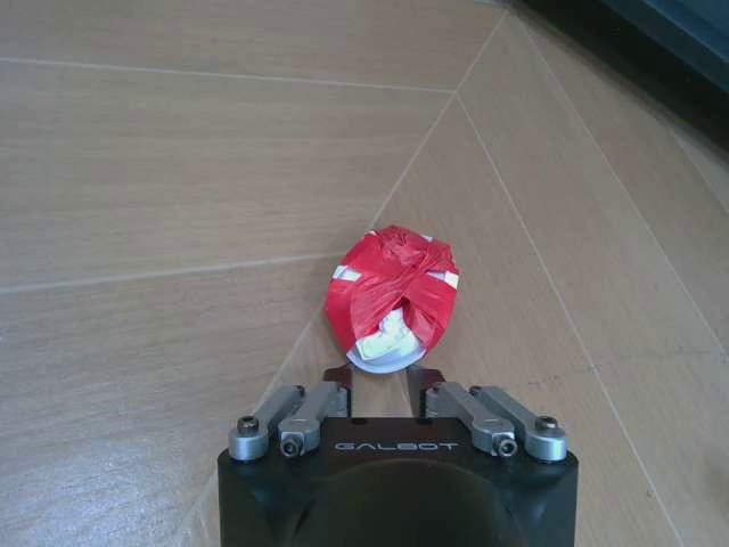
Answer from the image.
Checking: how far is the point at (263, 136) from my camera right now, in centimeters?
28.6 cm
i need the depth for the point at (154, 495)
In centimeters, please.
18.5 cm
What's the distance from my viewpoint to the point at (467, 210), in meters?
0.322 m
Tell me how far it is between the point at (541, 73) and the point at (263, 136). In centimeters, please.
31.5 cm
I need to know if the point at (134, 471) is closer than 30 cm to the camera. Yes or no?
Yes
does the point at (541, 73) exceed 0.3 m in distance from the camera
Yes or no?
Yes
